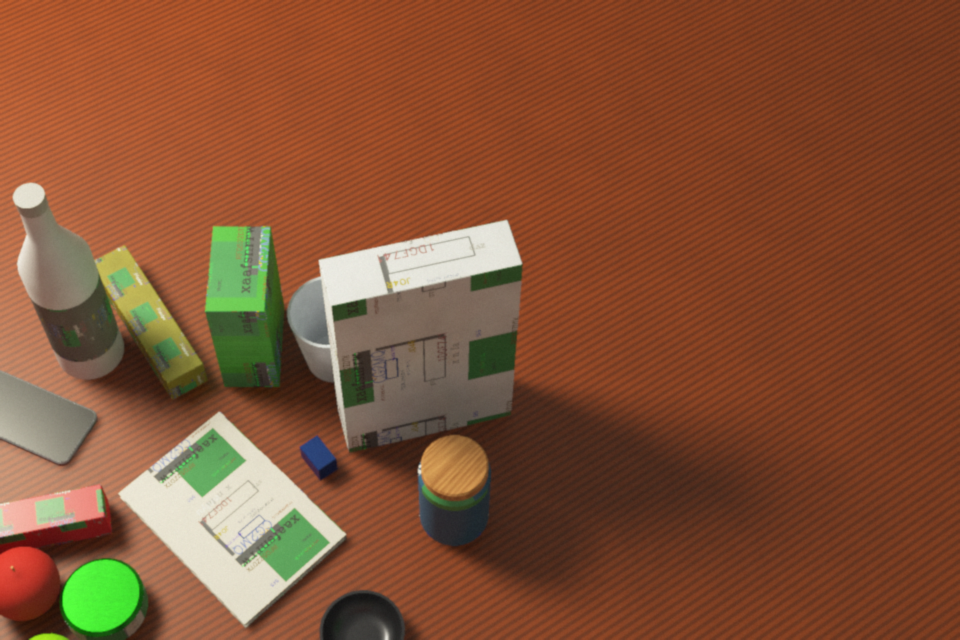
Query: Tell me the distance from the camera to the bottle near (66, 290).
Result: 5.1 ft
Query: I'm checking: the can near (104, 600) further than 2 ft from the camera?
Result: yes
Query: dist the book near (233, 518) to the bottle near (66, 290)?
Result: 1.0 ft
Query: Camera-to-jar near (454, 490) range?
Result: 5.0 ft
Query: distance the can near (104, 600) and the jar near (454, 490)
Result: 1.2 ft
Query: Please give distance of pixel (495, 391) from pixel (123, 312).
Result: 1.4 ft
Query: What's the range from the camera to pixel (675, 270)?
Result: 5.9 ft
